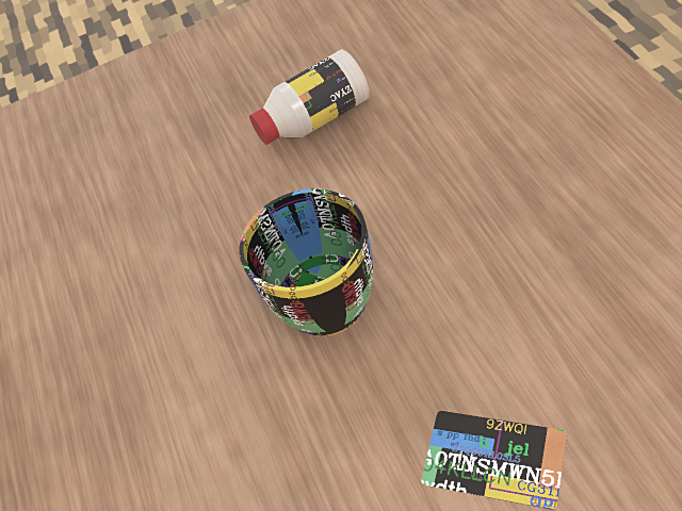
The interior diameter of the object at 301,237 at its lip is 8.5 cm.
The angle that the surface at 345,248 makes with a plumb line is 15 deg.
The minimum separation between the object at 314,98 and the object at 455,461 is 29.3 cm.
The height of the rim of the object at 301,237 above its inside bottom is 7.3 cm.
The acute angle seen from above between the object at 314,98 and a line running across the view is 32 deg.
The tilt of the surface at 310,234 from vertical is 10 deg.
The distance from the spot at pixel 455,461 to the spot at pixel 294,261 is 20.2 cm.
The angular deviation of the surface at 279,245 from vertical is 8 deg.
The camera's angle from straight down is 40 deg.
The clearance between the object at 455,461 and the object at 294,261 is 9.3 cm.
